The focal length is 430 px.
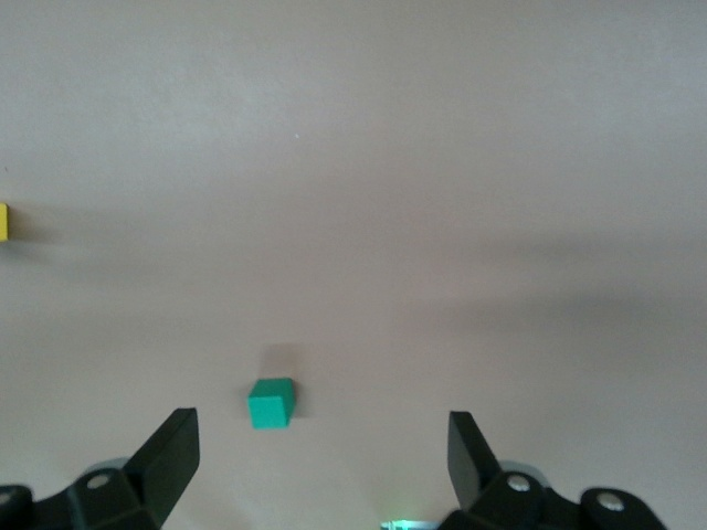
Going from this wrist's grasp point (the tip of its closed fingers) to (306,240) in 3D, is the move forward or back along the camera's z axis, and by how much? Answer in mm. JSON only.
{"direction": "forward", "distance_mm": 385}

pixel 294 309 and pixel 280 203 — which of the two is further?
pixel 294 309

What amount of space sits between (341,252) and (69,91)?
389 mm

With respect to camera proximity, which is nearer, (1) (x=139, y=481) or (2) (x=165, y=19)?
(1) (x=139, y=481)

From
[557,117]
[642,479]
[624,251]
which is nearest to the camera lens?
[557,117]

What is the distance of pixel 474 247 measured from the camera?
537 millimetres

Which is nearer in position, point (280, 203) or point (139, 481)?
point (139, 481)

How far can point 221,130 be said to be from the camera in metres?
0.519

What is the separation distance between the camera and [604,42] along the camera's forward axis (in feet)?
1.525

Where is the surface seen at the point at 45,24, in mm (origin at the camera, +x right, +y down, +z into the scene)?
(-366, -285, 500)

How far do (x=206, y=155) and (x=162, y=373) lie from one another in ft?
1.055

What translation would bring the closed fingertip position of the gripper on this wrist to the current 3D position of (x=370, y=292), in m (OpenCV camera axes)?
(0.030, -0.027, 0.398)

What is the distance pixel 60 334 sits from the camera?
0.612m

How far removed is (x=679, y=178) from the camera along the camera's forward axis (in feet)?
1.631

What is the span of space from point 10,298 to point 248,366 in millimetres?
351

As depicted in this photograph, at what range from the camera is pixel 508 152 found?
50.3 cm

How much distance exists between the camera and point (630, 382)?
0.571m

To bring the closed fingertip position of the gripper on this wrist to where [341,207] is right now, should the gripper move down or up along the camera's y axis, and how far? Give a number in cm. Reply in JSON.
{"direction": "up", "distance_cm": 13.4}

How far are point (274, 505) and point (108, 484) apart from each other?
25.73 inches

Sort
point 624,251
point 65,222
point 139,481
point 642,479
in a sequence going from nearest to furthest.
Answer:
1. point 139,481
2. point 624,251
3. point 65,222
4. point 642,479

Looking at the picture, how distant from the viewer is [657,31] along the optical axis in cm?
45.8

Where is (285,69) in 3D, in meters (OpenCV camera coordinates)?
(-0.082, -0.230, 0.495)

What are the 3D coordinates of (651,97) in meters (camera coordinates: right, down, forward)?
(0.332, -0.190, 0.476)

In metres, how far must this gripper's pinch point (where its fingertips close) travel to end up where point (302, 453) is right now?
0.529

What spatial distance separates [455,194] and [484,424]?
1.077 feet

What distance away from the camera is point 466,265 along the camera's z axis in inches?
21.40
